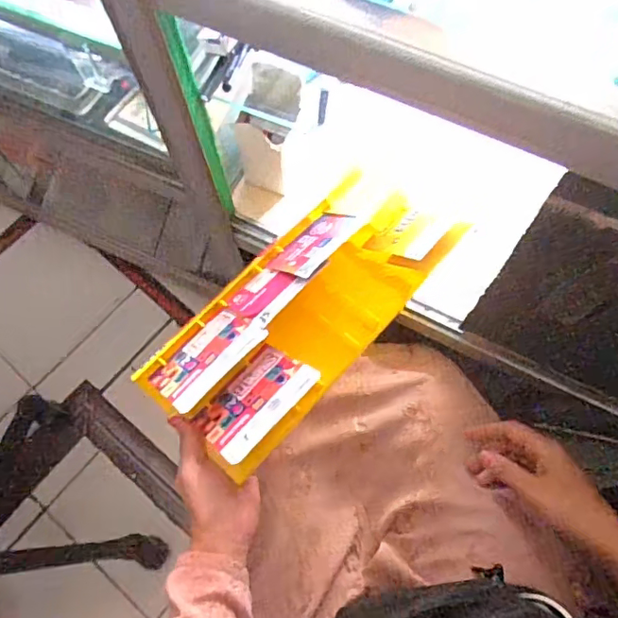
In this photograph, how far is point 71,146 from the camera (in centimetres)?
118.2

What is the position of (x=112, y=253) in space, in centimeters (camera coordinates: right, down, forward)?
(-44.8, -12.6, 124.5)

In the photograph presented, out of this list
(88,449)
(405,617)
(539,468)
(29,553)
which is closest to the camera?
(405,617)

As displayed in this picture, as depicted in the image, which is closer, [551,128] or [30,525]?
[551,128]

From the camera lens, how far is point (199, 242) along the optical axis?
117.5cm

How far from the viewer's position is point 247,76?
583 mm

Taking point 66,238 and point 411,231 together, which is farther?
point 66,238

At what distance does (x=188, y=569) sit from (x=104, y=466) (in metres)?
0.77

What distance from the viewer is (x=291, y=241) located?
0.57 m

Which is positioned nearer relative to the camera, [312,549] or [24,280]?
[312,549]

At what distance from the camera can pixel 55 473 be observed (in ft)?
3.59

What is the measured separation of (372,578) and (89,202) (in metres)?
1.02

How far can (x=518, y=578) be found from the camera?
0.48 m

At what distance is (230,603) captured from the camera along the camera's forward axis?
43.0 centimetres

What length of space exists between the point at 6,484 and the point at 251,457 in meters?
0.79

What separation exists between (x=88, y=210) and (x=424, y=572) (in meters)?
1.05

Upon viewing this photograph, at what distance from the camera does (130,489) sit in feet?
3.67

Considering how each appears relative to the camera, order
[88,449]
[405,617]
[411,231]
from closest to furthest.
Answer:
[405,617], [411,231], [88,449]

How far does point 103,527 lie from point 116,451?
0.496ft

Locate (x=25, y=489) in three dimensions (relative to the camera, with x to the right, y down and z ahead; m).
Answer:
(-0.553, 0.352, 1.061)

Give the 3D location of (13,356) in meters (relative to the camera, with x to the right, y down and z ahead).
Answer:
(-0.646, 0.104, 1.192)

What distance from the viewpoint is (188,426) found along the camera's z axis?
0.49m

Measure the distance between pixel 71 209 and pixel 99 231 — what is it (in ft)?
0.27
